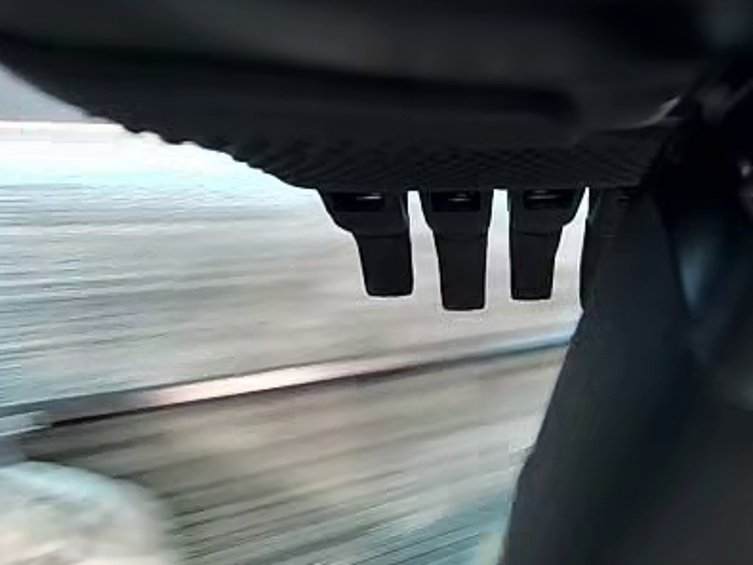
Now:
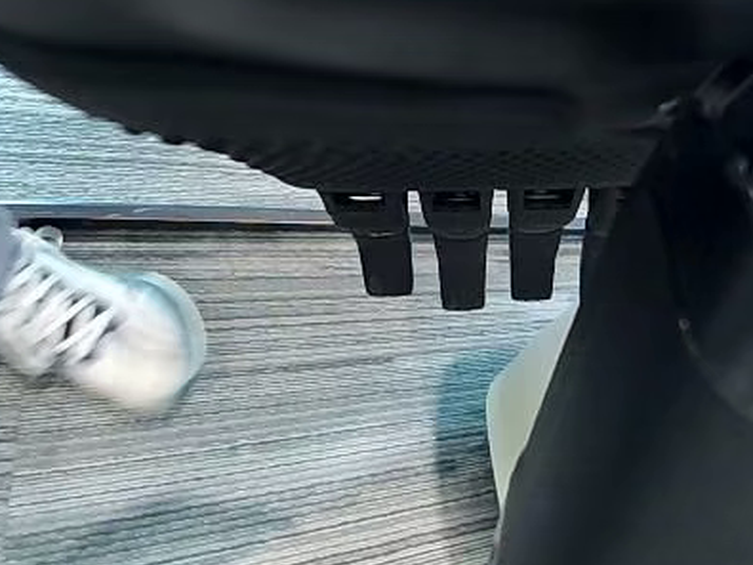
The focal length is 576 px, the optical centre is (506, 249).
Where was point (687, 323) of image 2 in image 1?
on the gripper
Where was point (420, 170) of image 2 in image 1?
on the gripper
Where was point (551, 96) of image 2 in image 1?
on the gripper
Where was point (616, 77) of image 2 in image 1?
on the gripper
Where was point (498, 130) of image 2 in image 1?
on the gripper
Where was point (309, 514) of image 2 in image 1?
out of view
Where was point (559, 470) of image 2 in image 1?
on the gripper
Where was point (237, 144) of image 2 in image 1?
on the gripper
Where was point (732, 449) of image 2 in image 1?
on the gripper
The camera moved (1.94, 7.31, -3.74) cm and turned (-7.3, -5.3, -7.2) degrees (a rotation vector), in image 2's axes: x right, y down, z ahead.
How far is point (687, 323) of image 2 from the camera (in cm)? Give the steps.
Match in image 1: it moves with the camera, so can't triangulate
Depth ≈ 6.3 cm
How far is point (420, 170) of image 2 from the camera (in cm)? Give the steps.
Match in image 1: it moves with the camera, so can't triangulate
Depth ≈ 8.7 cm
